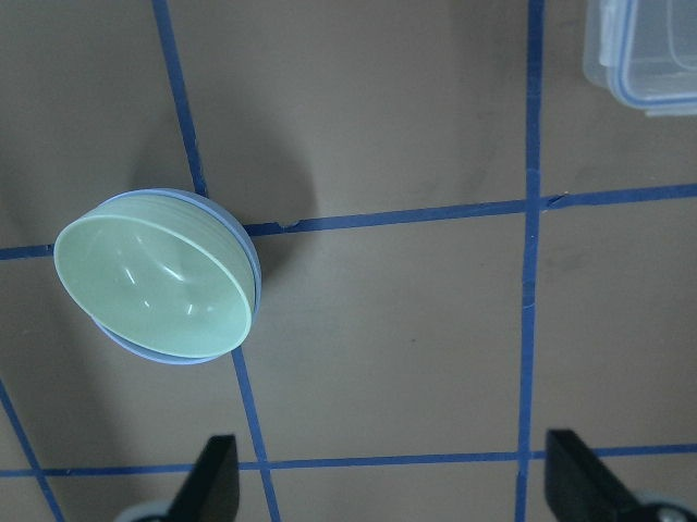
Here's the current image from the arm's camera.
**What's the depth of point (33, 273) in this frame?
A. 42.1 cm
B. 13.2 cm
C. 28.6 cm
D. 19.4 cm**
A.

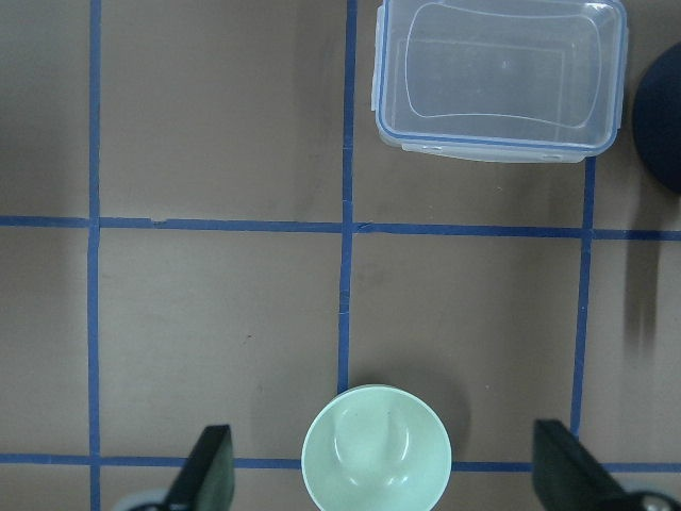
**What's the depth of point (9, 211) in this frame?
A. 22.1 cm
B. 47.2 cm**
B.

